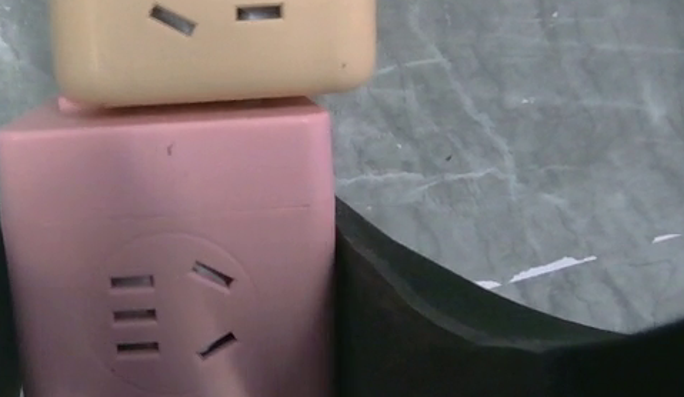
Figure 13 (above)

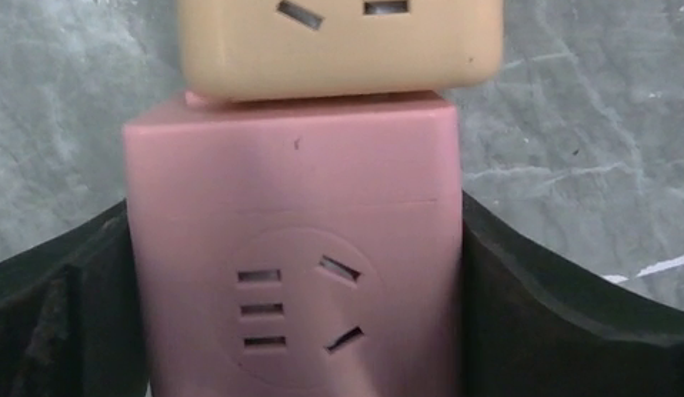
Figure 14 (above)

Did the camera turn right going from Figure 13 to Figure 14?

No

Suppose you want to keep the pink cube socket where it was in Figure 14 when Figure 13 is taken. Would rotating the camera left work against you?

No

